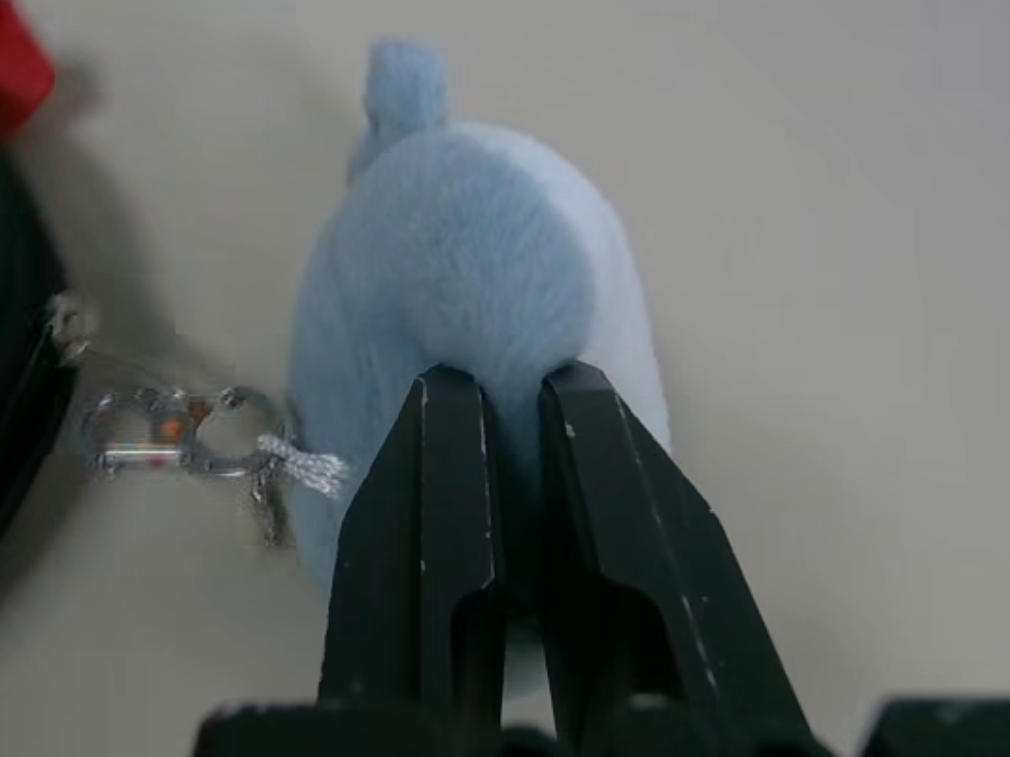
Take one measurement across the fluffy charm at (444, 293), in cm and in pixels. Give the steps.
True span ≈ 5.2 cm
Endpoints: (294, 323), (631, 256)
Span in the image = √((631 - 294)² + (323 - 256)²) = 344 px
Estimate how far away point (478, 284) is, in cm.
8.6
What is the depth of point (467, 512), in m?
0.066
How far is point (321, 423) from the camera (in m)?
0.114
